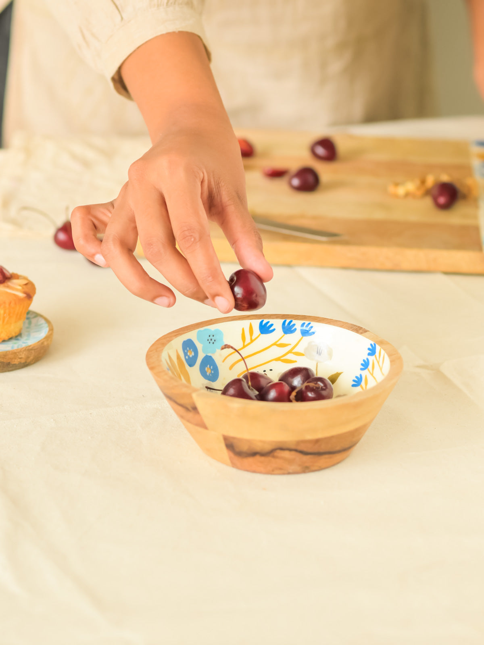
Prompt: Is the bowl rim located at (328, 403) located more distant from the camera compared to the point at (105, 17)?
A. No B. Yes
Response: A

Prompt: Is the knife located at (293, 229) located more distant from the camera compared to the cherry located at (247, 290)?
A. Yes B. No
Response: A

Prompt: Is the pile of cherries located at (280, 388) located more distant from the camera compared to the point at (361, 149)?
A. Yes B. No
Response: B

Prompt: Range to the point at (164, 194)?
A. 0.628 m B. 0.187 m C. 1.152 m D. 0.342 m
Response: A

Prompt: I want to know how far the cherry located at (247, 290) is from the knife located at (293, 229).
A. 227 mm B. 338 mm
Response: B

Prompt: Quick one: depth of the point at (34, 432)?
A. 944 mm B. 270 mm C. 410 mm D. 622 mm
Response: D

